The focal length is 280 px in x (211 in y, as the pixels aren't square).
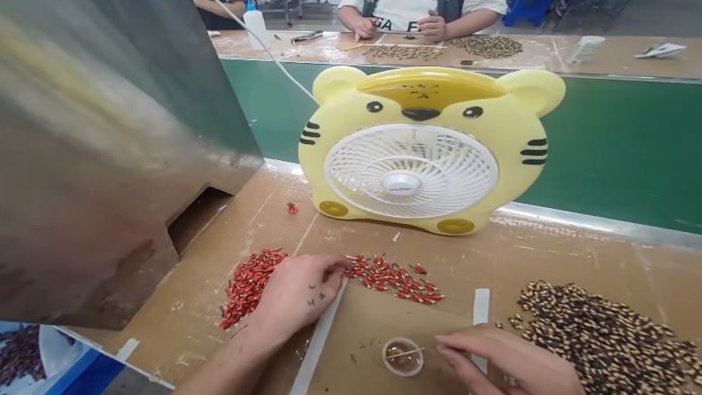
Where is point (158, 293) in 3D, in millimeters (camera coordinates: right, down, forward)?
(-270, 176, 371)

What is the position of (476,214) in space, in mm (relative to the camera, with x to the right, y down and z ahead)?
(152, 26, 369)

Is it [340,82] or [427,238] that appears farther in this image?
[427,238]

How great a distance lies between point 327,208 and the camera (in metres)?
0.417

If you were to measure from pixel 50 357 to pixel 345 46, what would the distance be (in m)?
1.333

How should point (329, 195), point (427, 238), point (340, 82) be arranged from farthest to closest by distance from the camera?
point (427, 238) → point (329, 195) → point (340, 82)

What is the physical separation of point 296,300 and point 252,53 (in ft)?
3.511

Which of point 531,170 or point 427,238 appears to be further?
point 427,238

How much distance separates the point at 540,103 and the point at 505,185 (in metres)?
0.112

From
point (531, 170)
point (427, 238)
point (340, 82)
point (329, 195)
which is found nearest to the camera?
point (340, 82)

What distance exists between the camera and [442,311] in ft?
1.192

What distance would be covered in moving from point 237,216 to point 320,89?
31.4 centimetres

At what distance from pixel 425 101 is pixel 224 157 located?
0.317m

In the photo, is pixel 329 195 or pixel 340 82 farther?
pixel 329 195

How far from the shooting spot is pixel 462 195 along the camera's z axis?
329 millimetres

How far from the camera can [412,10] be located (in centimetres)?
98.3

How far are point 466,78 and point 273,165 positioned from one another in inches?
16.01

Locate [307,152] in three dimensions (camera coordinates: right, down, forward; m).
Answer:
(-0.052, -0.071, 0.319)

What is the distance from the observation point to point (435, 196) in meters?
0.334

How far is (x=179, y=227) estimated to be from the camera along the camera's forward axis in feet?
1.453

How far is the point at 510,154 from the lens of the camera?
0.913 ft

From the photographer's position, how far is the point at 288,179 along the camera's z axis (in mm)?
509

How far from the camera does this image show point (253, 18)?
860 mm
